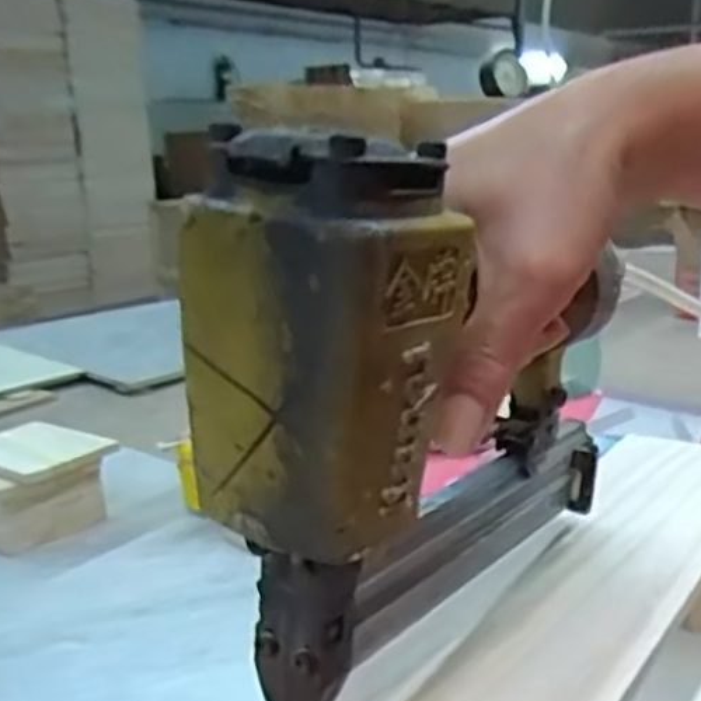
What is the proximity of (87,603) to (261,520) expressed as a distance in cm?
44.5

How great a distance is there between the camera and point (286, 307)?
0.688ft

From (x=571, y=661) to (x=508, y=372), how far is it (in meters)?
0.119

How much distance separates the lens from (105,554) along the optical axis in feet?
2.277

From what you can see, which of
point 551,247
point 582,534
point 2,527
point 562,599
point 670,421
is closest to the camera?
point 551,247

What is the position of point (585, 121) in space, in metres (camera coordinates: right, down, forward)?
(0.073, -0.071, 0.283)

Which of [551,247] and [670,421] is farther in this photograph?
[670,421]

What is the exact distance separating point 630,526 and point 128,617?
1.148 feet

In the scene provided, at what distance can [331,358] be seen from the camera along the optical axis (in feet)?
0.681

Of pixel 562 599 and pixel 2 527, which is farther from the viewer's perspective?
pixel 2 527

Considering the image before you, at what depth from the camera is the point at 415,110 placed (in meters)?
1.649

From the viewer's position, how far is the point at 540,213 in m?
0.269

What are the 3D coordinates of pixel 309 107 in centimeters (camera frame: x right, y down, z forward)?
(-6.5, -38.6, 147.0)

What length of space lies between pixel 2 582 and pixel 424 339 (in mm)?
543

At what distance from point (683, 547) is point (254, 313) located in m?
0.266

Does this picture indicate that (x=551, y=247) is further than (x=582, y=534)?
No

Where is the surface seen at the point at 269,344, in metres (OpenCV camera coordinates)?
(-0.019, -0.001, 0.214)

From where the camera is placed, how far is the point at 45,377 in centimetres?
125.2

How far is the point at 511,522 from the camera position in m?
0.346

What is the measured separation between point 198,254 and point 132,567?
0.503 meters

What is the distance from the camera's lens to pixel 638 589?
36.0cm

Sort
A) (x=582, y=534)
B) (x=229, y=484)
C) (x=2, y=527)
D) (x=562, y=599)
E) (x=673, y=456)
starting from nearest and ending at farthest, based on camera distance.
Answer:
(x=229, y=484) → (x=562, y=599) → (x=582, y=534) → (x=673, y=456) → (x=2, y=527)

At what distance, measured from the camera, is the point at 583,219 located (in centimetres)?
26.7
